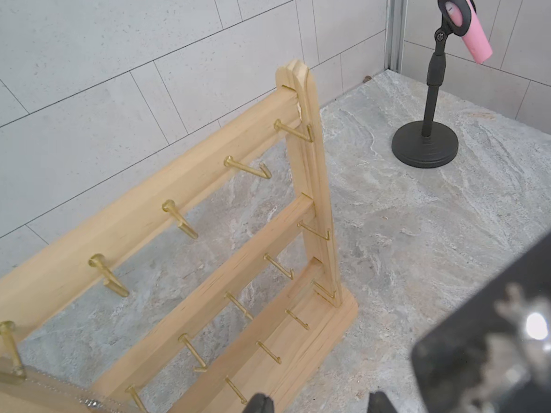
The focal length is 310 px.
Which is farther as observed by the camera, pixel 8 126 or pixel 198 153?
pixel 8 126

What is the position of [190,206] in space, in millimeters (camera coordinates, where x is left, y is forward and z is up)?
(45, 181, -1)

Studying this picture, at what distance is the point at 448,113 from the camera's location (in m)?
0.580

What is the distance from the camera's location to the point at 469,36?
0.386 metres

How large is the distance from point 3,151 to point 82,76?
0.446 feet

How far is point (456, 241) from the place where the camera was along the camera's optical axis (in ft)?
1.315

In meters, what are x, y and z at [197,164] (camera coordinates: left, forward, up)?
(0.040, 0.176, 0.020)

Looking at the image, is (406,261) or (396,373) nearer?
(396,373)

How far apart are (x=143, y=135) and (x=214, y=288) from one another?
0.391m

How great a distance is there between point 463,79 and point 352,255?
0.480 meters

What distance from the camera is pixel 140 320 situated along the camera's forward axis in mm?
437

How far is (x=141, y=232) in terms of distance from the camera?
170mm

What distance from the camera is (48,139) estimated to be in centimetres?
48.9

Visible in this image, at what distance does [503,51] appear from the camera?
0.540 m

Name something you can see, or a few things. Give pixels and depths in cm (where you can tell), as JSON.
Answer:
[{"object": "jewelry display stand", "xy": [127, 227], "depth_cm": 16.6}, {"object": "necklace", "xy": [540, 332]}, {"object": "free hook", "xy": [245, 167], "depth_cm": 18.9}]

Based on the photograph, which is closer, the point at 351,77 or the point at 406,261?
the point at 406,261

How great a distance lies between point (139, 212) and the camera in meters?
0.167

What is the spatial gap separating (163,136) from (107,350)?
31.3 centimetres
